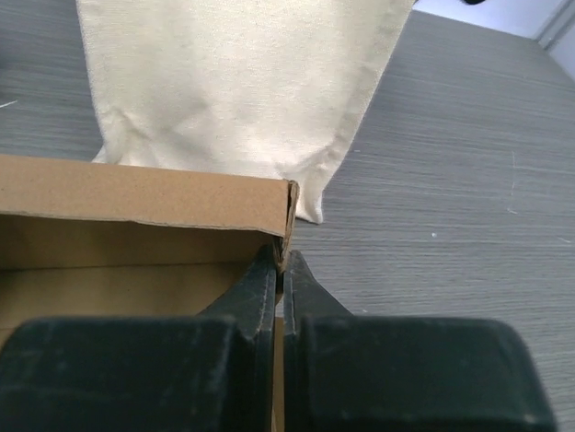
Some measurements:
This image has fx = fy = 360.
In camera coordinates, the point at 535,353 has a depth of 22 centimeters.
Given the point at 181,115 and the point at 317,207, the farther one from the lens is the point at 317,207.
The direct distance between the point at 535,353 and the point at 528,162 works out to 21 centimeters.
The straight-line distance between the point at 317,207 and the point at 189,135 is 9 centimeters.
The camera sees the point at 219,45 at a depth of 17 centimeters.
